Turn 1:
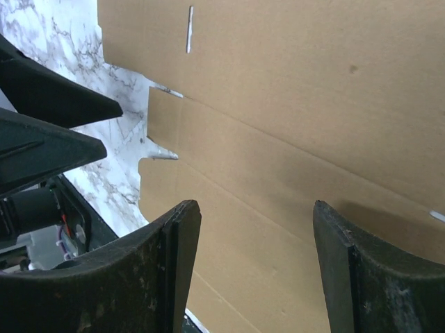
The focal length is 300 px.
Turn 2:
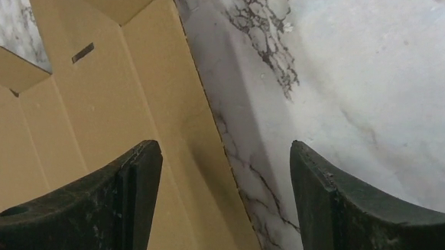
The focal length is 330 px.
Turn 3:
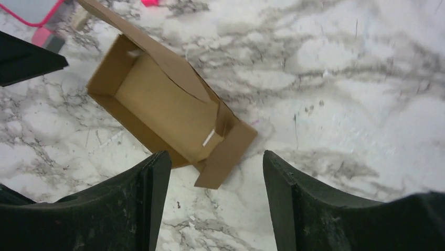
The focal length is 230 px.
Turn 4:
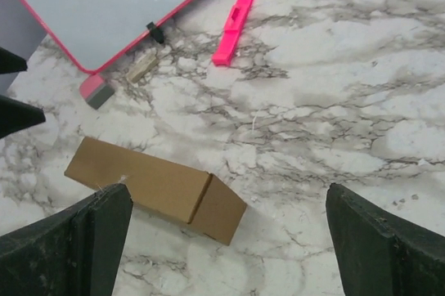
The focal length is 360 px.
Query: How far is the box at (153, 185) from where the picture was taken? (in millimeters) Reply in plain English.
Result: 342 millimetres.
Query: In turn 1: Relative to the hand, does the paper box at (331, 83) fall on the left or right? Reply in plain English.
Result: Right.
